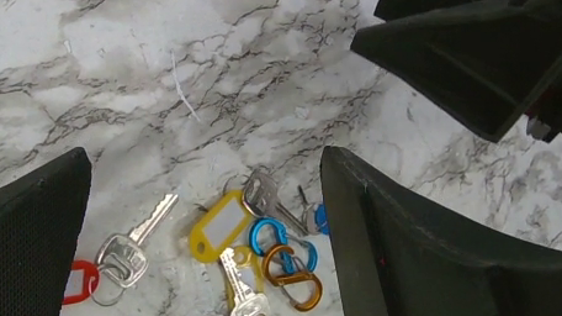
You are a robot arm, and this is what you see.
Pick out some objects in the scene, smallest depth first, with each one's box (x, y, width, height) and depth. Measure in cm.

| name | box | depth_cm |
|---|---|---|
| silver key | [95, 194, 84, 95] | 24.0 |
| yellow key tag | [189, 190, 64, 73] | 26.4 |
| yellow key tag | [226, 246, 38, 64] | 27.2 |
| orange carabiner | [263, 244, 60, 68] | 28.2 |
| silver key | [243, 170, 64, 66] | 28.2 |
| blue carabiner | [249, 217, 47, 57] | 28.3 |

